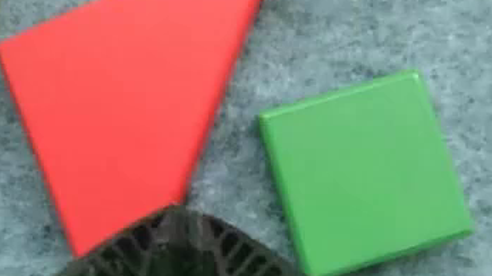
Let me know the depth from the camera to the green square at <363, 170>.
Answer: 0.127 meters
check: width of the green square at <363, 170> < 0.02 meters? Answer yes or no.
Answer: no
